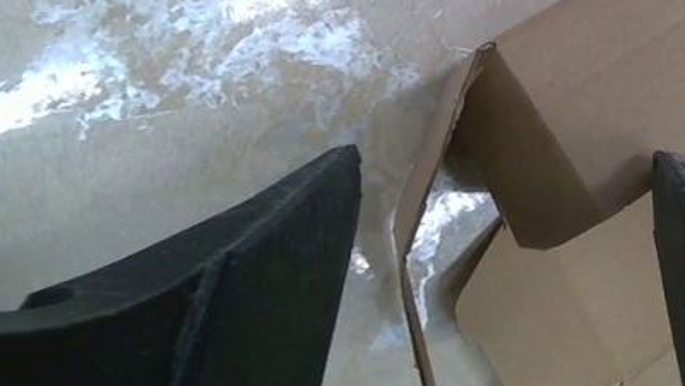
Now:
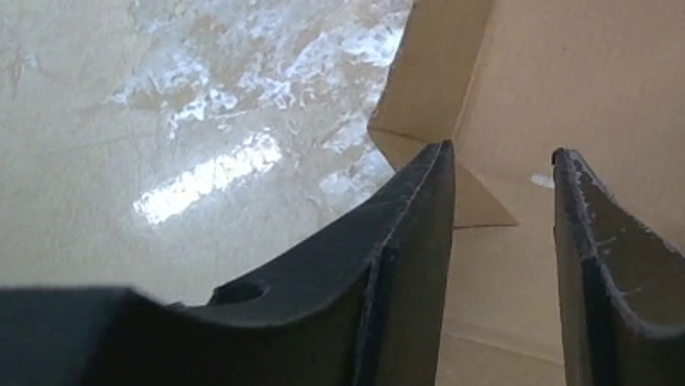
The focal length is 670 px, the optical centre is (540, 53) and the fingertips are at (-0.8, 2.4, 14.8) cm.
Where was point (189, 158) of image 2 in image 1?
[104, 162]
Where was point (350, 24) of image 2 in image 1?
[287, 21]
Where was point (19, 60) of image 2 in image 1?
out of view
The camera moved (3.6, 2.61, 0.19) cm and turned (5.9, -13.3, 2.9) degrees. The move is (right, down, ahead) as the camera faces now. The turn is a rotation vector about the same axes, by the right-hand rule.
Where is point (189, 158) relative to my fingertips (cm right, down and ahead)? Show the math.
Same point in image 1: (104, 162)
Lens distortion: small
Without the rotation = (104, 162) rotated by (-5.9, 13.3, -2.9) degrees = (300, 235)
Shift in x = 300 - 189 = 111 px
Pixels from centre = 300 - 540 = -240 px
Depth = (focal length · move right - pixels from centre · move ahead) / shift = (670 · 3.6 - (-240) · 0.19) / 111 = (2412 - (-45.6)) / 111 = 2457.6 / 111 = 22.1 cm
Right of the camera ≈ -11.7 cm
Down from the camera ≈ 3.5 cm
Offset = (right, down, depth) - fingertips = (-11.7, 3.5, 22.1) - (-0.8, 2.4, 14.8) = (-10.9, 1.1, 7.3) cm
Between the fingers? no
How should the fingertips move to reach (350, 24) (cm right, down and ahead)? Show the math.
Same point in image 1: (287, 21)
Lens distortion: small
Without the rotation = (287, 21) rotated by (-5.9, 13.3, -2.9) degrees = (453, 99)
Shift in x = 453 - 350 = 103 px
Pixels from centre = 453 - 540 = -87 px
Depth = (focal length · move right - pixels from centre · move ahead) / shift = (670 · 3.6 - (-87) · 0.19) / 103 = (2412 - (-16.53)) / 103 = 2428.53 / 103 = 23.6 cm
Right of the camera = (x - centre x) · depth / focal length = (350 - 540) · 23.6 / 670 = -6.7 cm
Down from the camera = (y - centre y) · depth / focal length = (24 - 53) · 23.6 / 670 = -1.0 cm
Offset = (right, down, depth) - fingertips = (-6.7, -1.0, 23.6) - (-0.8, 2.4, 14.8) = (-5.9, -3.4, 8.8) cm
Between the fingers? no
